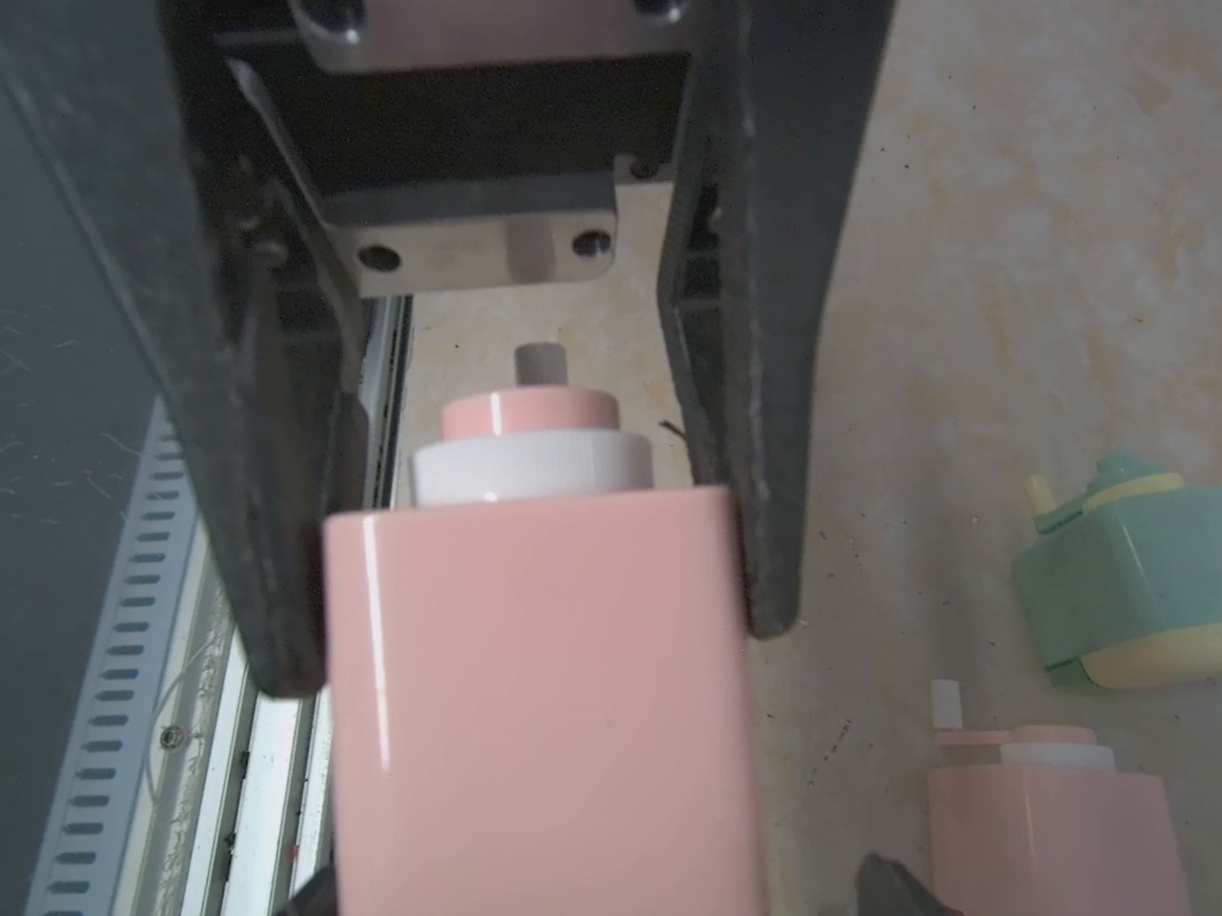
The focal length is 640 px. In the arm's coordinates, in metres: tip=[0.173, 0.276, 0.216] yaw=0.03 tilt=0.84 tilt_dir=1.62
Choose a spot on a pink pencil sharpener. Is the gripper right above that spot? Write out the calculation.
Pink pencil sharpener: at (545, 771)
Spot straight below the gripper: (616, 878)
Offset right in the image ≈ -0.008 m
Offset up in the image ≈ 0.013 m
Image right, in the arm's axes = (cos(yaw), sin(yaw)) = (cos(0.03), sin(0.03)) = (1.000, 0.030)
Image up, in the arm's axes = (-sin(yaw), cos(yaw)) = (-0.030, 1.000)
Move = offset right × image right + offset up × image up = -0.008 × (1.000, 0.030) + 0.013 × (-0.030, 1.000) = (-0.008, 0.013) m
Goal = tip + move = (0.173, 0.276) + (-0.008, 0.013) = (0.165, 0.289) m
Distance to move = √((-0.008)² + 0.013²) = 0.015 m
Lined up (within 0.02 m)? 0.015 < 0.02, so yes
